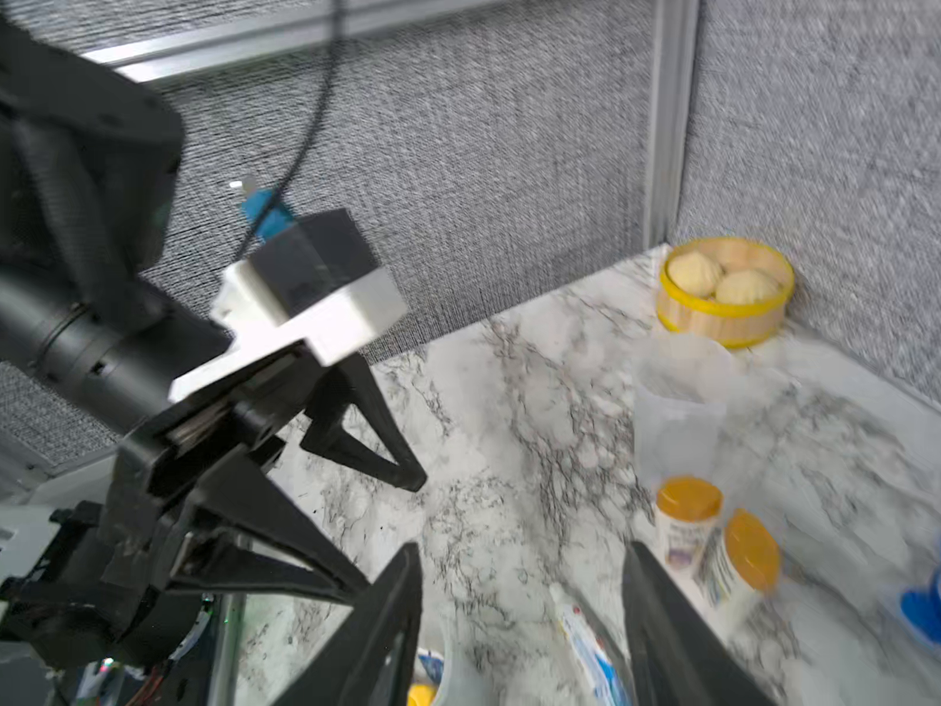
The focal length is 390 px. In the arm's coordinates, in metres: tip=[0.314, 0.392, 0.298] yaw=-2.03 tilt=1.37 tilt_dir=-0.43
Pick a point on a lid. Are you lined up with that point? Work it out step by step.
Lid: pixel (688, 498)
Going straight down, the gripper lands: below the image
Gap right in the image ≈ 0.088 m
Gap up in the image ≈ 0.107 m
Image right, in the arm's axes = (cos(yaw), sin(yaw)) = (cos(-2.03), sin(-2.03)) = (-0.443, -0.896)
Image up, in the arm's axes = (-sin(yaw), cos(yaw)) = (0.896, -0.443)
Move = gap right · image right + gap up · image up = 0.088 · (-0.443, -0.896) + 0.107 · (0.896, -0.443) = (0.057, -0.126) m
Goal = tip + move = (0.314, 0.392) + (0.057, -0.126) = (0.371, 0.266) m
Length of the move = √(0.057² + (-0.126)²) = 0.138 m
Lined up (within 0.02 m)? 0.138 ≥ 0.02, so no
